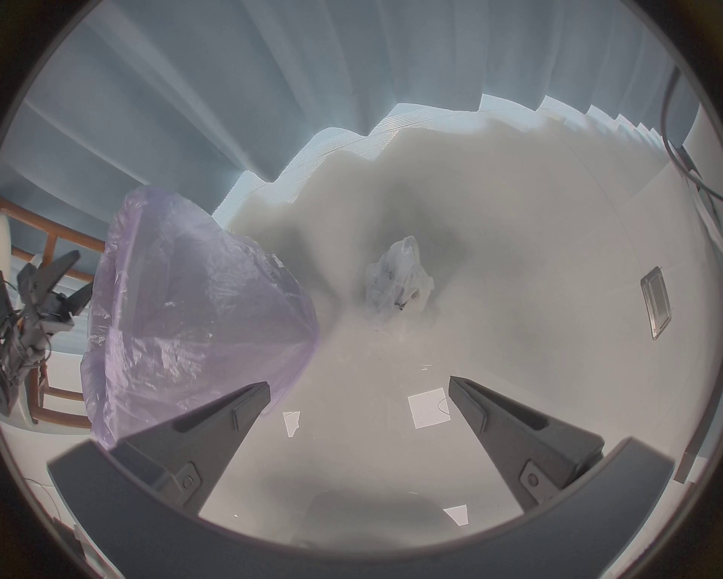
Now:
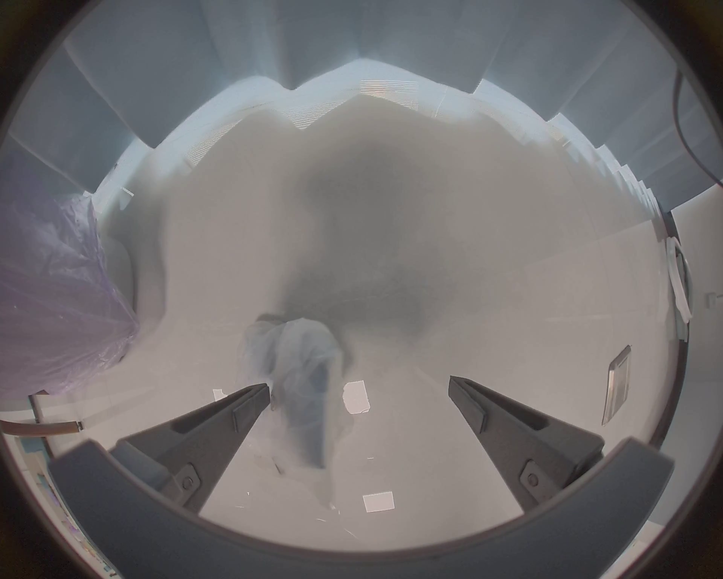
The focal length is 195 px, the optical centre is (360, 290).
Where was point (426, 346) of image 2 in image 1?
[490, 264]
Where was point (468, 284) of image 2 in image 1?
[506, 226]
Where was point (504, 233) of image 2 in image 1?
[522, 194]
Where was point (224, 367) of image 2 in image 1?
[363, 300]
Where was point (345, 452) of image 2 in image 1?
[454, 345]
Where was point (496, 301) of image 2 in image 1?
[527, 234]
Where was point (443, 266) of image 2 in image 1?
[488, 219]
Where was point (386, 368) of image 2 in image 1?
[469, 279]
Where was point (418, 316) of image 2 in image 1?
[481, 247]
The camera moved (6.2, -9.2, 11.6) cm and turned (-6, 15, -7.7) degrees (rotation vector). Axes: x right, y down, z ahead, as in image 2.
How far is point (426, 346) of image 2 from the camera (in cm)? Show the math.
In image 1: (490, 264)
Lens distortion: too large to triangulate
Depth: about 16.2 cm
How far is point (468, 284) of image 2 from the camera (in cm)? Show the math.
In image 1: (506, 226)
Lens distortion: too large to triangulate
Depth: about 16.9 cm
